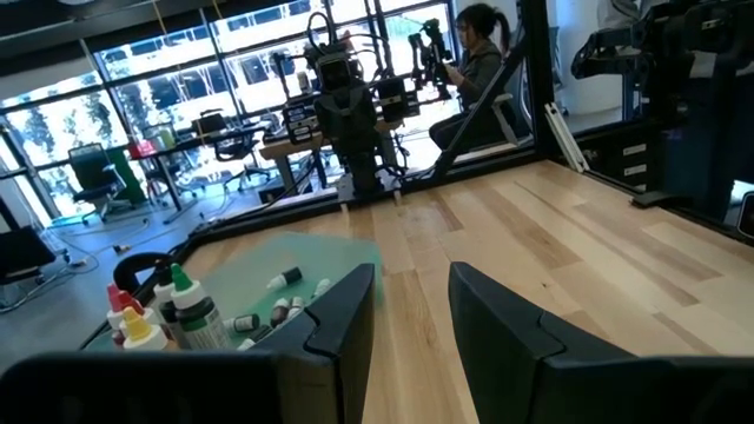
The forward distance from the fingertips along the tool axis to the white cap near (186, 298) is 20 cm.
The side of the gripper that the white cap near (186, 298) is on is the left.
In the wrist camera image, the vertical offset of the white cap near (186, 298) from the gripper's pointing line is 13 cm down.
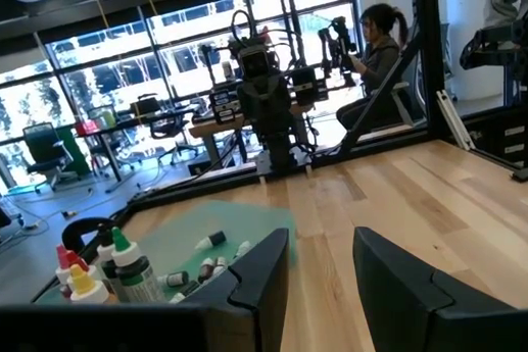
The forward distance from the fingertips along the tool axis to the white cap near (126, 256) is 20 cm.
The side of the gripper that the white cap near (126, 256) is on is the left.
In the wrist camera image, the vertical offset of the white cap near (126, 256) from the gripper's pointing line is 13 cm down.
